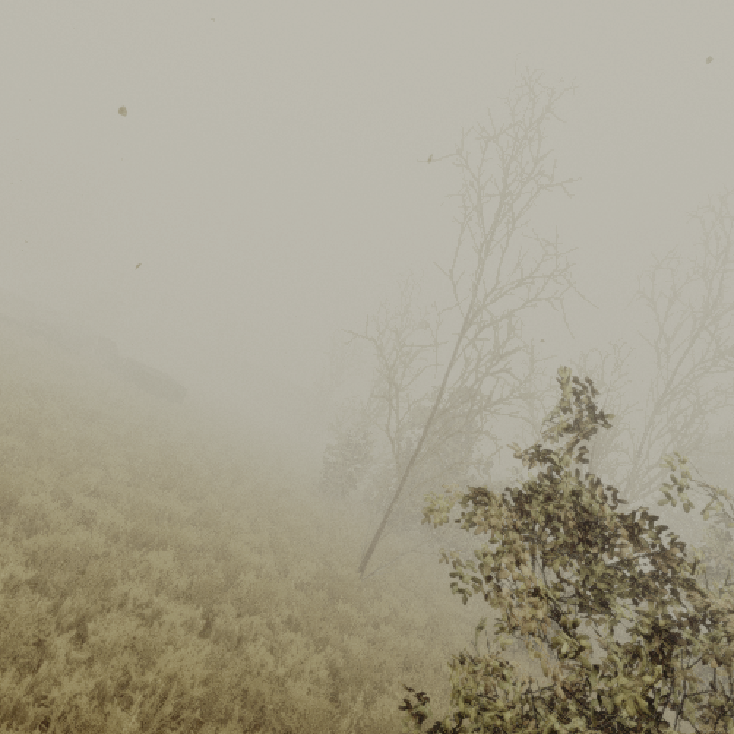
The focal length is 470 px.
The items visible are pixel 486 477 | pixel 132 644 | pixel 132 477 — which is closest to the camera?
pixel 132 644

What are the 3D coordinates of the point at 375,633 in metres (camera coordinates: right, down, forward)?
(0.16, 5.34, 9.48)

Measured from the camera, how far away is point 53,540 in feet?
20.8

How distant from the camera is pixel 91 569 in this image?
6.13 metres

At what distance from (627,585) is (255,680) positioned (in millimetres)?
4345

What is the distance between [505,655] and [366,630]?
437cm

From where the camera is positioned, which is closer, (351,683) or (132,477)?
(351,683)

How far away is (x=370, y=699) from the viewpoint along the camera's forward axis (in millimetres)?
7138

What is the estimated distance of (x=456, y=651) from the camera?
10323 millimetres

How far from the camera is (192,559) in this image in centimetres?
882

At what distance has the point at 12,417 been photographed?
11259 millimetres

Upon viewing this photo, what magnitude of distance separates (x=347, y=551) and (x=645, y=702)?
1152 centimetres

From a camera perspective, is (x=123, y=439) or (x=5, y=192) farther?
(x=5, y=192)

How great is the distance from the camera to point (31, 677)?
175 inches

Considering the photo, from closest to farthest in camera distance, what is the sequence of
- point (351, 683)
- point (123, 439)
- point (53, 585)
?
point (53, 585)
point (351, 683)
point (123, 439)

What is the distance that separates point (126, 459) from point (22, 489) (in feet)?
15.6

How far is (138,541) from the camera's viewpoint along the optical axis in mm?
8225

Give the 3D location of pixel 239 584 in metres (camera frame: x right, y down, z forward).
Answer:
(-2.34, 3.97, 8.62)

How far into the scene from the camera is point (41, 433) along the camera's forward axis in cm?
1072
